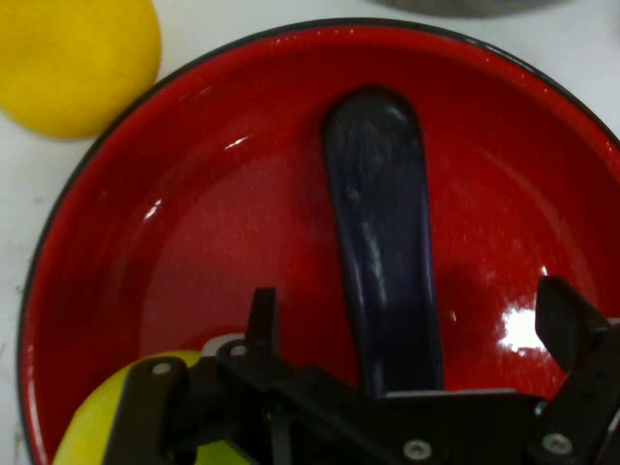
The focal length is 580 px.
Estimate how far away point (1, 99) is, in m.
0.207
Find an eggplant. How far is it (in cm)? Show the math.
Location: (383, 243)
Edge pixels: (339, 247), (430, 235)
Apparent size = √((430 − 339)² + (247 − 235)²) = 92 px
Physical size ≈ 3.3 cm
Distance from the camera = focal length × physical size / apparent size = 580 × 3.3 / 92 = 20.8 cm
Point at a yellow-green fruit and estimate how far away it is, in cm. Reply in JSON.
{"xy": [98, 426], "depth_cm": 16.3}
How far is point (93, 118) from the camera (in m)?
0.222
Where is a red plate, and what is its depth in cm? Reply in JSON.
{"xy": [214, 243], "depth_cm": 23.9}
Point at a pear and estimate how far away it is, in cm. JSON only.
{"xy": [73, 58], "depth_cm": 19.9}
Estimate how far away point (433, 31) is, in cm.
21.4
